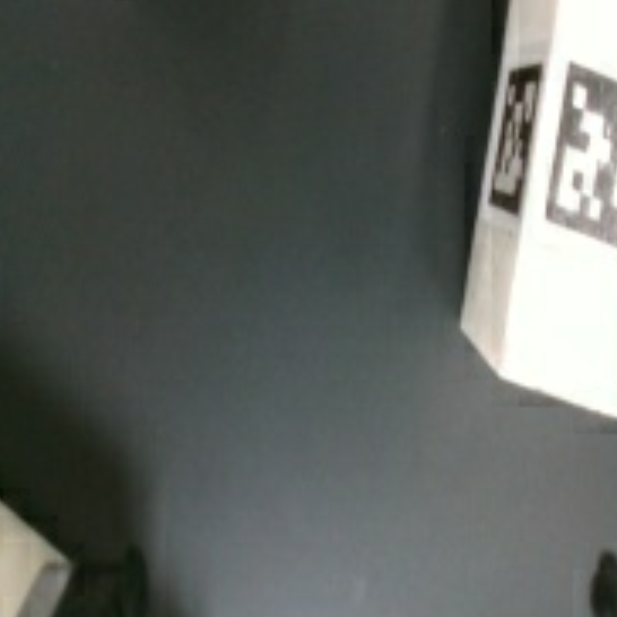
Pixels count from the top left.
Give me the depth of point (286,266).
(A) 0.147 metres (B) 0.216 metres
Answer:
(A) 0.147 metres
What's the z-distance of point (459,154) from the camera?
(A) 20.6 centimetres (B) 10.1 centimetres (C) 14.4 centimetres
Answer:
(C) 14.4 centimetres
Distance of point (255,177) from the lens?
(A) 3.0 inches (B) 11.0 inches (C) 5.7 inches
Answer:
(C) 5.7 inches
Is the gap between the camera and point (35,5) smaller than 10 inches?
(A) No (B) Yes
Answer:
(B) Yes
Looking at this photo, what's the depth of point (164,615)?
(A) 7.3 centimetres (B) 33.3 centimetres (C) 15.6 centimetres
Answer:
(C) 15.6 centimetres
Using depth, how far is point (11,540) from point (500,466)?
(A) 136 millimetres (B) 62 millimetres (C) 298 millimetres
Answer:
(A) 136 millimetres
